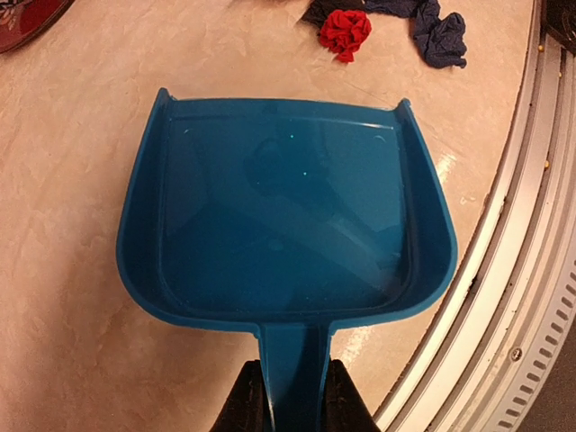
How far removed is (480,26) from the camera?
0.210 m

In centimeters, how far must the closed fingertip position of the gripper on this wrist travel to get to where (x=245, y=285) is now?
3.5

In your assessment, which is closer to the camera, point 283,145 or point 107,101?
point 283,145

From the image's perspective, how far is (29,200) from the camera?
204 millimetres

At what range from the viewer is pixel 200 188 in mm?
125

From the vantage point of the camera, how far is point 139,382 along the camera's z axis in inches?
7.38

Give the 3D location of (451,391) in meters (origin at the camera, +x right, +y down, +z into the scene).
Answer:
(0.114, 0.123, 0.180)

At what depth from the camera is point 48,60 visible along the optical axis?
0.716 ft

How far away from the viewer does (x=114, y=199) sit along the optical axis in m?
0.201

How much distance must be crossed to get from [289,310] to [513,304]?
181mm

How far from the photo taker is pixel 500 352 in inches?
7.07

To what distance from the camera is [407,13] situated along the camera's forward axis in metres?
0.207

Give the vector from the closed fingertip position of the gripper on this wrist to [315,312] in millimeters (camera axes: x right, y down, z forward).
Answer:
(8, -17, 13)

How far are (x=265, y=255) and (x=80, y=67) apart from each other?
9.70 inches

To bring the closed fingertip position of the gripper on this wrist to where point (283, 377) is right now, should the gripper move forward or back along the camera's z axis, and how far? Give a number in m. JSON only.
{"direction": "back", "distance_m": 0.017}

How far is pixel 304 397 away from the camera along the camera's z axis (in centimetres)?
7.6

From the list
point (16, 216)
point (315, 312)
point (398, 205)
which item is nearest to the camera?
point (315, 312)

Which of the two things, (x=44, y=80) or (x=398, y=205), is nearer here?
(x=398, y=205)

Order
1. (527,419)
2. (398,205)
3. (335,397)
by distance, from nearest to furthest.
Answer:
(335,397) → (398,205) → (527,419)

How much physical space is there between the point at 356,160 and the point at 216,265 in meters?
0.073

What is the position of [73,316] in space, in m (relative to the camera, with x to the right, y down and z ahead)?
(-0.162, 0.075, 0.193)

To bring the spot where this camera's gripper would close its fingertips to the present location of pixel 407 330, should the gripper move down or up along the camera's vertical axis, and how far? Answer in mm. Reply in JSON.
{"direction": "down", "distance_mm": 23}

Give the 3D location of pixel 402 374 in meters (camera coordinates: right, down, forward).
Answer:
(0.076, 0.105, 0.185)

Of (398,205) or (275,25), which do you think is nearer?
(398,205)

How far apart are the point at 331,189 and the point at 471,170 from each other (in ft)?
0.431

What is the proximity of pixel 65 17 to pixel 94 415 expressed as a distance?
1.219 feet

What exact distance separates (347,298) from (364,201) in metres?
0.041
